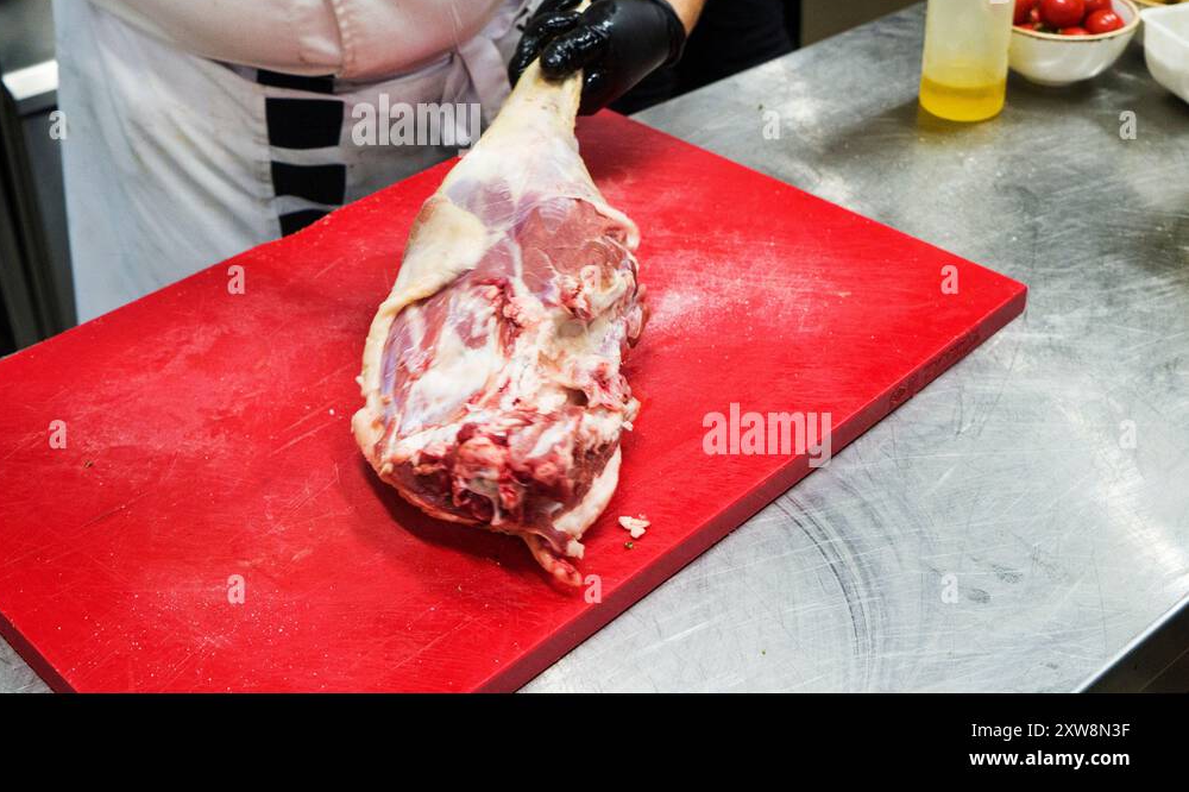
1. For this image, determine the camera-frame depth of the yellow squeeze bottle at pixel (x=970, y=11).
160cm
